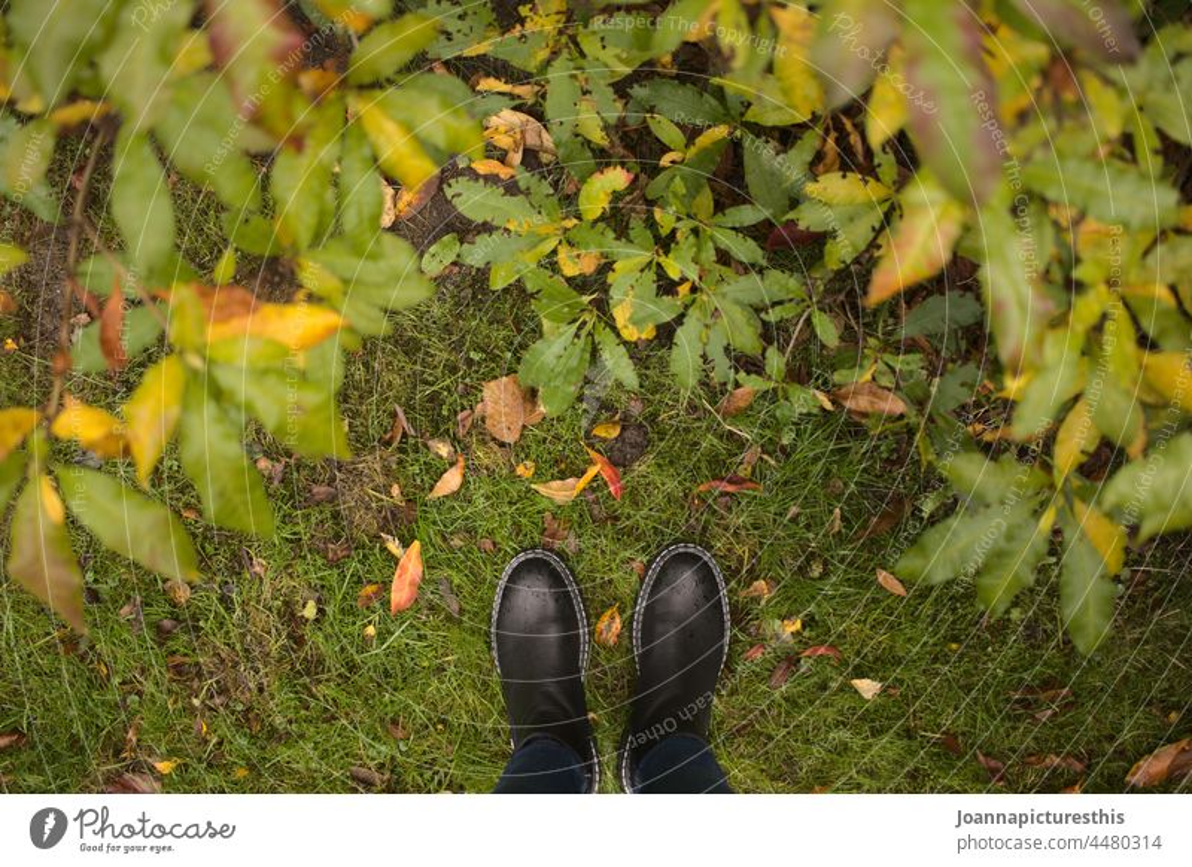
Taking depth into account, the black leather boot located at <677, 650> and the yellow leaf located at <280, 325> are 60.7 centimetres apart.
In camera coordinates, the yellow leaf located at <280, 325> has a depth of 61.7 centimetres.
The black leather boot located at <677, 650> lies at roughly 104.5 centimetres from the camera.
